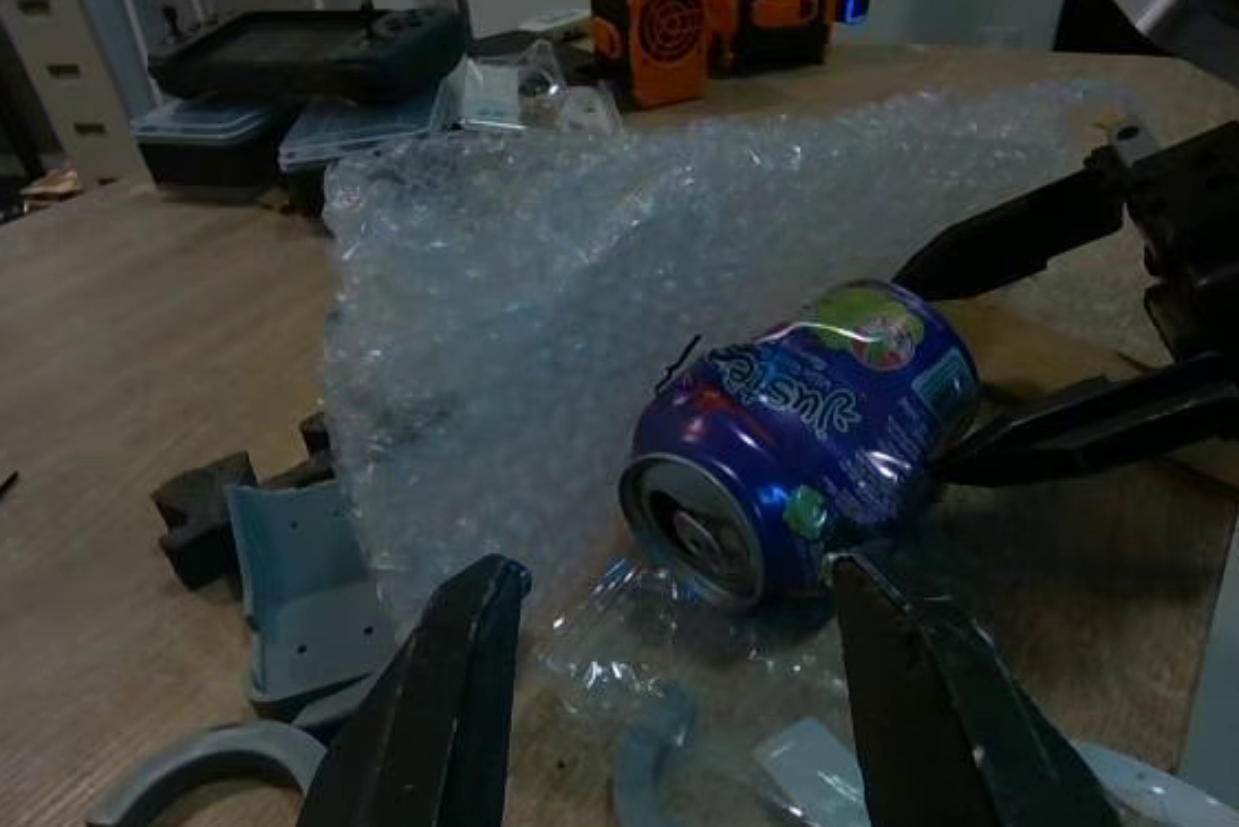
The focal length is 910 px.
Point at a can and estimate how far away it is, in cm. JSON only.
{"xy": [779, 455], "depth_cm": 23.1}
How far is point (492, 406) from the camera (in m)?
0.241
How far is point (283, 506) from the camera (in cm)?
27.6
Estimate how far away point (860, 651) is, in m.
0.099
